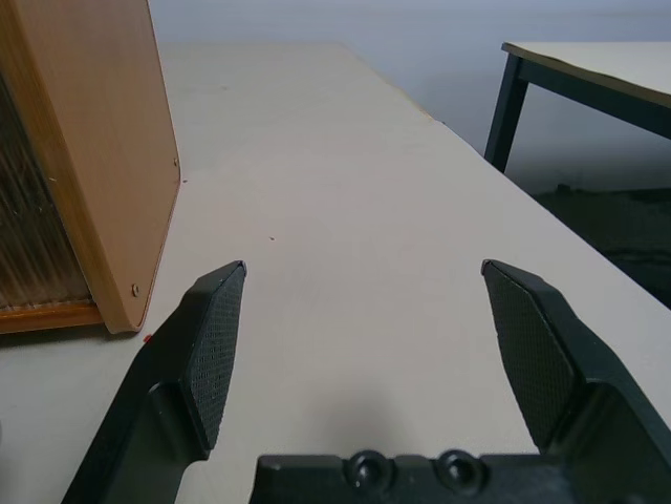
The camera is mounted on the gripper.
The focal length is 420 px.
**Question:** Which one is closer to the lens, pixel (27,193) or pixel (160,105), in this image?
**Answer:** pixel (27,193)

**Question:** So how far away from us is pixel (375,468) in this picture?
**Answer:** 0.063 m

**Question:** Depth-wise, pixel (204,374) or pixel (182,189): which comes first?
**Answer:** pixel (204,374)

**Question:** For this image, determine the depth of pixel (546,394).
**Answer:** 0.076 m

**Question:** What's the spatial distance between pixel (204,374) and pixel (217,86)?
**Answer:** 0.492 m

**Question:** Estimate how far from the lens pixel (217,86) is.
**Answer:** 0.500 m

